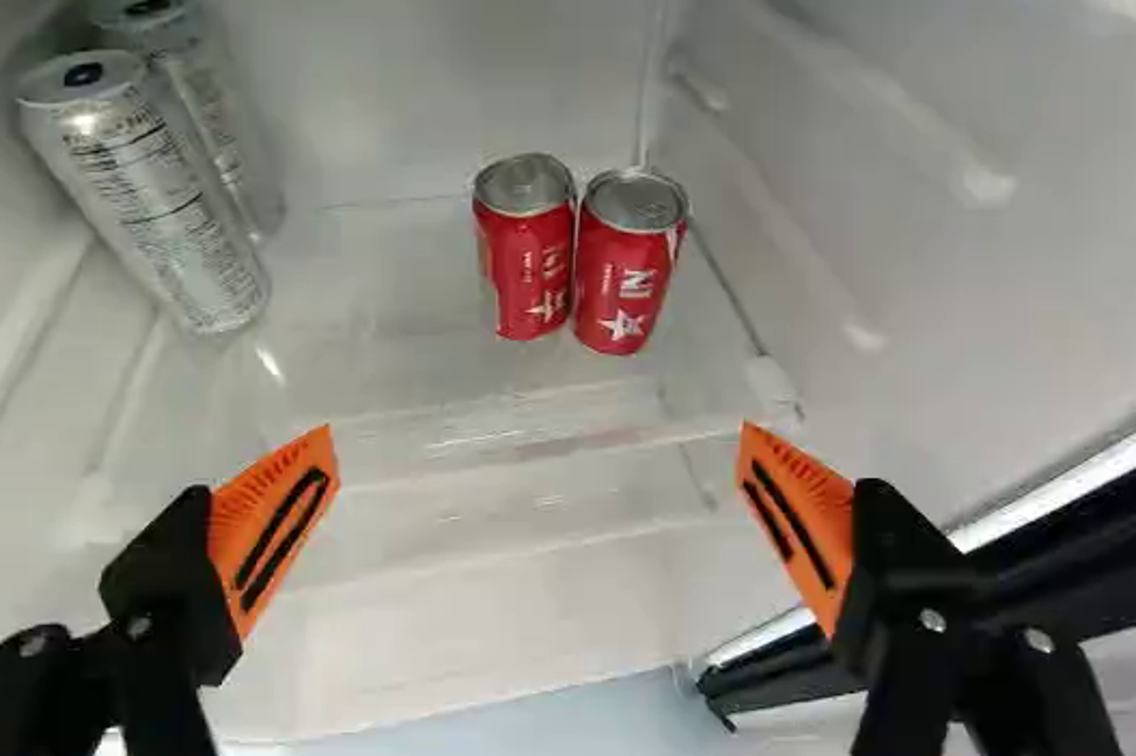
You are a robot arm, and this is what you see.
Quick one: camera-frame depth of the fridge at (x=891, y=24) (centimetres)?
about 20.3 centimetres
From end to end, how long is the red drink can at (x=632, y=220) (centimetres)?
about 10.9 centimetres
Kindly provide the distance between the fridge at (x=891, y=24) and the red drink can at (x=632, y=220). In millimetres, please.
about 129 millimetres
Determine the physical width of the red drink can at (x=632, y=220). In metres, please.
about 0.051 metres
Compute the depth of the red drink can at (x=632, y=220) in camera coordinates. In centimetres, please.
about 26.1 centimetres
